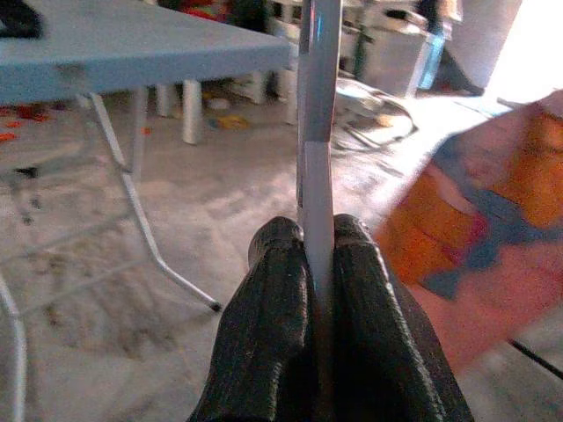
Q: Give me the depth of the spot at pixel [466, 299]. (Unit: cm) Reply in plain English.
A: Seen from the camera, the spot at pixel [466, 299] lies at a depth of 53.9 cm.
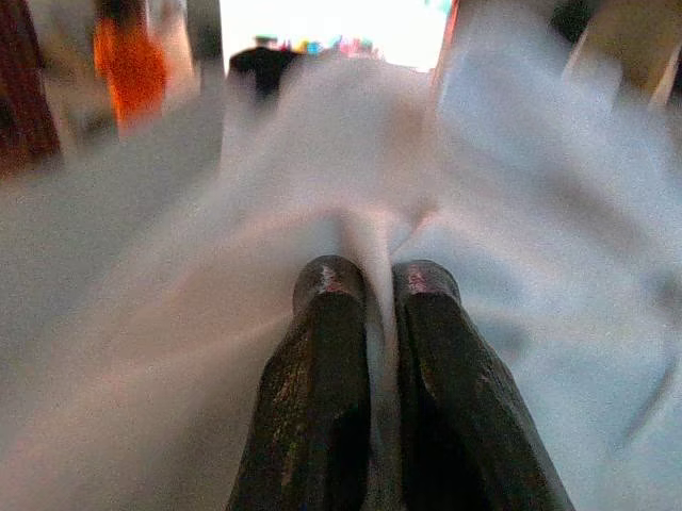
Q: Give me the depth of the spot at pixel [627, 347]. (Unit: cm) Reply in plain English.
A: Seen from the camera, the spot at pixel [627, 347] lies at a depth of 9.5 cm.
